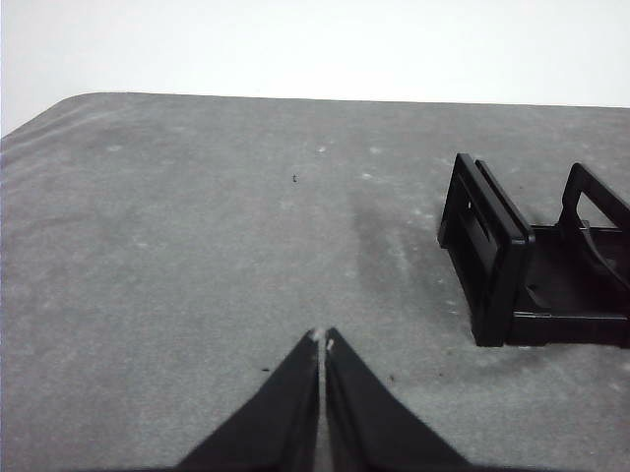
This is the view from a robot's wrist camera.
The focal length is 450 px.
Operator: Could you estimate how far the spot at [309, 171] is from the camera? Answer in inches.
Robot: ~19.1 inches
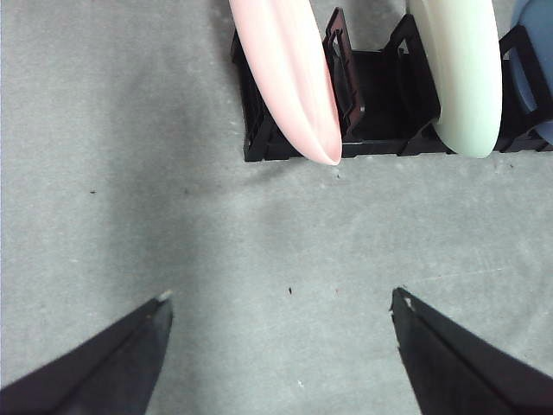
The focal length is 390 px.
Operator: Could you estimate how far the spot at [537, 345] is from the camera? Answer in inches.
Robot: ~15.0 inches
